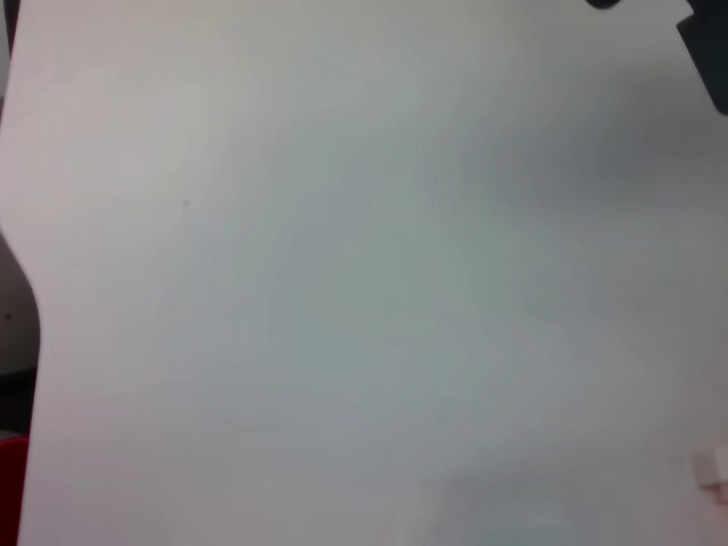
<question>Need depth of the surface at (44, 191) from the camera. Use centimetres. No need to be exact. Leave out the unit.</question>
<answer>23</answer>
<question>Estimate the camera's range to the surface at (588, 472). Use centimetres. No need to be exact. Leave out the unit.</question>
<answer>20</answer>
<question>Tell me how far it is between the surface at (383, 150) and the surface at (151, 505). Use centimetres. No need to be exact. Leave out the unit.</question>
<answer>13</answer>
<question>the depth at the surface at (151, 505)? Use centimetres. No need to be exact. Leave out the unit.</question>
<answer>20</answer>
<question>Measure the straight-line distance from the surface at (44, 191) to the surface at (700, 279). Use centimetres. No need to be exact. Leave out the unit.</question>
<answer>21</answer>
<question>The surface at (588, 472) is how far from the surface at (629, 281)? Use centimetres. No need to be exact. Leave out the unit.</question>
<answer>6</answer>
